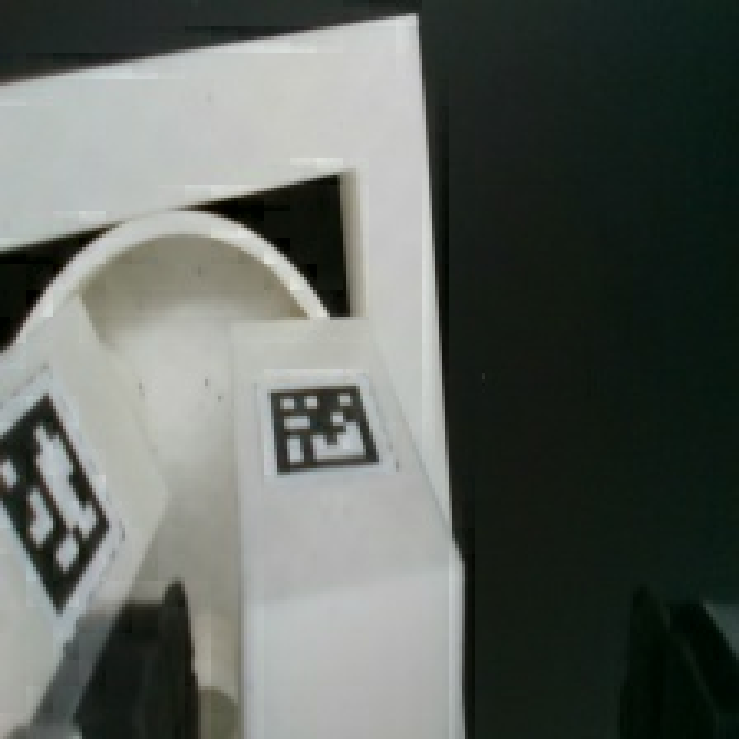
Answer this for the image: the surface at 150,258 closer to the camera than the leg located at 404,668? no
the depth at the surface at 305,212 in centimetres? 16.3 centimetres
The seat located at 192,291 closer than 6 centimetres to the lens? no
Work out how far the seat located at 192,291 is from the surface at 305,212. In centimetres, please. 3.7 centimetres
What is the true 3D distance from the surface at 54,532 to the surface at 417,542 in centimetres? 6.9 centimetres
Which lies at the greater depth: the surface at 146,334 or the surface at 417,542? the surface at 146,334
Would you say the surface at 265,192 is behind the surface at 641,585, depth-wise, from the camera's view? no
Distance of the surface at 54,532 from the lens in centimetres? 9.9 centimetres
